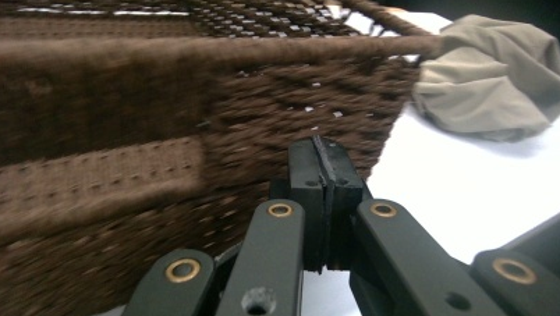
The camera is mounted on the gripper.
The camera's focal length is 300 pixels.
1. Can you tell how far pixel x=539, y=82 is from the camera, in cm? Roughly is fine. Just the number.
29
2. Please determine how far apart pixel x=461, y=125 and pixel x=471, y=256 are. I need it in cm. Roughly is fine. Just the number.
15
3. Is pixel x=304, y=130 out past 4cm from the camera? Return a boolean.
True
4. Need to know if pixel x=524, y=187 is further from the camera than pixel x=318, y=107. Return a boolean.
True
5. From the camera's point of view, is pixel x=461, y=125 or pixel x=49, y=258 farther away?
pixel x=461, y=125
